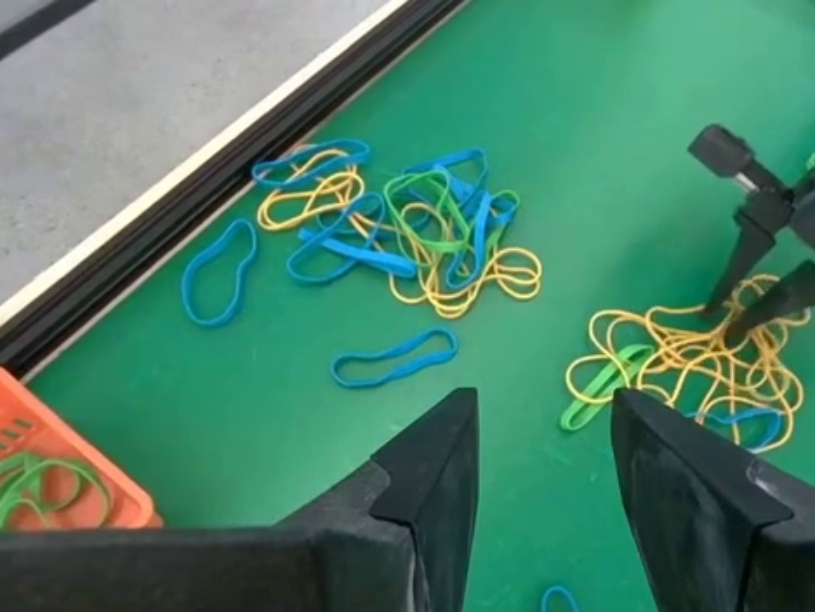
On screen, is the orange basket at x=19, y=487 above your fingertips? No.
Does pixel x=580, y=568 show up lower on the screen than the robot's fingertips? Yes.
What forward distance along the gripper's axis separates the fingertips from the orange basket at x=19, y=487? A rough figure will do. 6 inches.
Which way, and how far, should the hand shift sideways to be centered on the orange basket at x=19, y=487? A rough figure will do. Left 10 inches.
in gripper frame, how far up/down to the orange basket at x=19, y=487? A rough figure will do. Down 5 inches.
